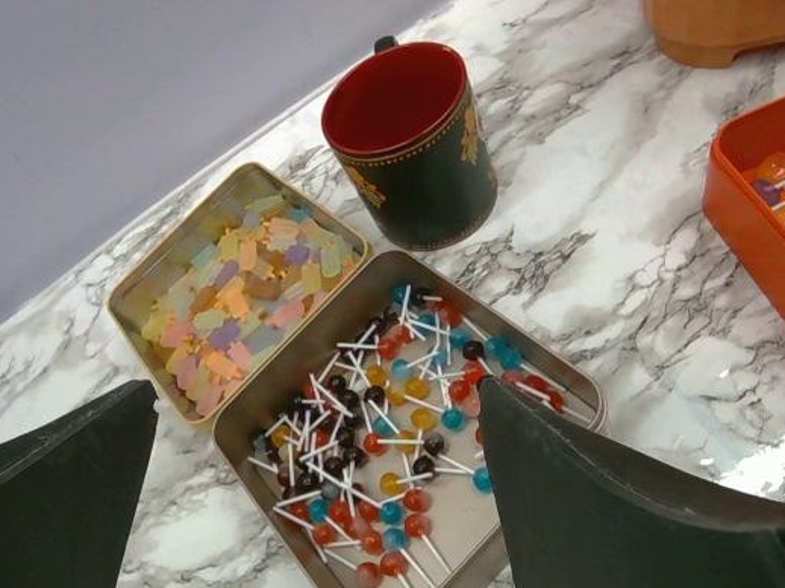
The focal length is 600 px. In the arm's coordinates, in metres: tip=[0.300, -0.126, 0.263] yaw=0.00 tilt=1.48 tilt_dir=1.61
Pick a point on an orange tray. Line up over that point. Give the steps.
Orange tray: pixel (772, 252)
Spot straight below the gripper: (476, 554)
Gap right in the image ≈ 0.181 m
Gap up in the image ≈ 0.143 m
Image right, in the arm's axes = (cos(yaw), sin(yaw)) = (cos(0.00), sin(0.00)) = (1.000, 0.000)
Image up, in the arm's axes = (-sin(yaw), cos(yaw)) = (0.000, 1.000)
Move = gap right × image right + gap up × image up = 0.181 × (1.000, 0.000) + 0.143 × (0.000, 1.000) = (0.181, 0.143) m
New position = tip + move = (0.300, -0.126) + (0.181, 0.143) = (0.481, 0.017) m
Distance to move = √(0.181² + 0.143²) = 0.231 m
Already lined up (within 0.02 m)? 0.231 ≥ 0.02, so no
